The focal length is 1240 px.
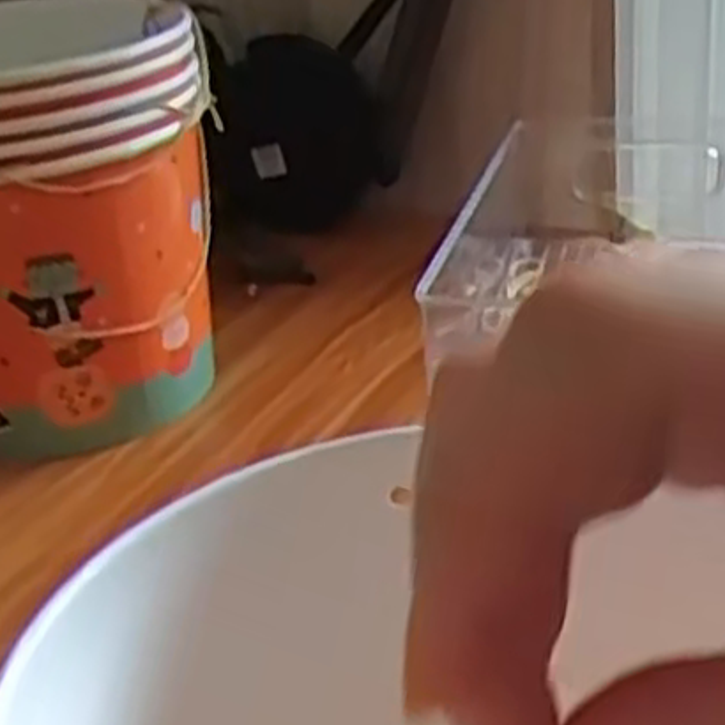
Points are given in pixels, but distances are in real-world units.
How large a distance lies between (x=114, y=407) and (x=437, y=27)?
0.285 m

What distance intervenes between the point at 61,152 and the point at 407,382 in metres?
0.188

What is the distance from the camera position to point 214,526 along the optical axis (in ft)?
0.852

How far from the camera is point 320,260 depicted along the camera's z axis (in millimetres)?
781

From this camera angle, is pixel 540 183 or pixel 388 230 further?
pixel 388 230

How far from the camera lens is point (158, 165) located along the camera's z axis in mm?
529

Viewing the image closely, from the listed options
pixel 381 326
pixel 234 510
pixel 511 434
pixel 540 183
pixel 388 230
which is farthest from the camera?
pixel 388 230

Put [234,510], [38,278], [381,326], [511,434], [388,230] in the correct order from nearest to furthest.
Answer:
[511,434] → [234,510] → [38,278] → [381,326] → [388,230]

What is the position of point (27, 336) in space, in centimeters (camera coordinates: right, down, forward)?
(-13.9, -1.0, 53.0)

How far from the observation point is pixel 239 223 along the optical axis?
77.1cm

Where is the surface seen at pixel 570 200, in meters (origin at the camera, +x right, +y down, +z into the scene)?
(0.121, -0.093, 0.717)

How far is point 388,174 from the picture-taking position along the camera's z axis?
0.739 metres

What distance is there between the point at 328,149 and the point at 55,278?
25.5 cm

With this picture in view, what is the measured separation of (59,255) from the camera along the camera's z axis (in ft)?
1.689

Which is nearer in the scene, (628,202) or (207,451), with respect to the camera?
(207,451)

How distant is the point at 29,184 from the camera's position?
1.631 feet

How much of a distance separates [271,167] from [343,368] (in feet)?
0.631

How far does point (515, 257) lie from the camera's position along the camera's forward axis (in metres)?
0.701

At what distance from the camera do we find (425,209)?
2.545 ft

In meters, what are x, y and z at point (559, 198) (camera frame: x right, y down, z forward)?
(0.114, -0.094, 0.717)

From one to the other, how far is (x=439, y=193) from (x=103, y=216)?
28.5cm

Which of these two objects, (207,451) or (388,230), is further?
(388,230)

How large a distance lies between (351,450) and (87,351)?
28.7 centimetres
